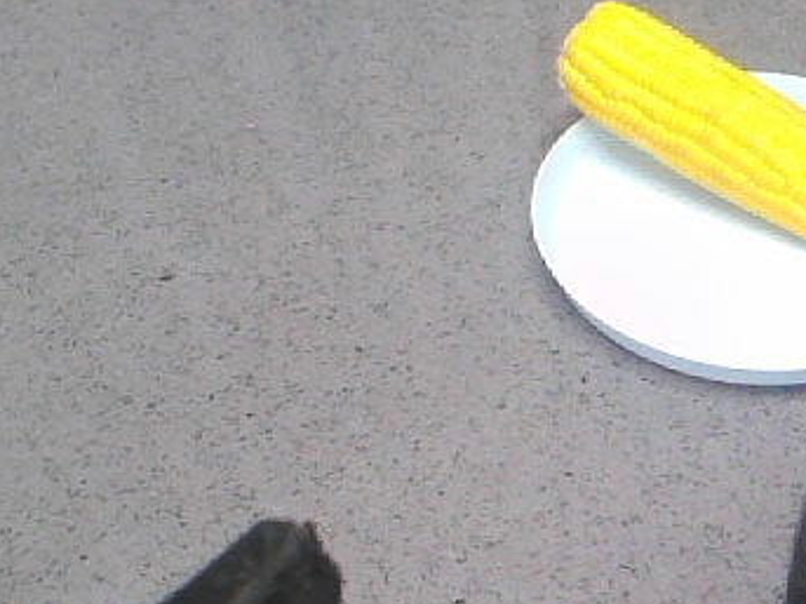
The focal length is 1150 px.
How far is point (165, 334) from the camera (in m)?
0.455
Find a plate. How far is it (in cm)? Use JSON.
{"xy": [717, 297], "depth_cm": 45.2}
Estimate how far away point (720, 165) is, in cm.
46.3
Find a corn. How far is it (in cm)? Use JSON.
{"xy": [635, 74], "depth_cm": 46.8}
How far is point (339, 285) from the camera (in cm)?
47.0
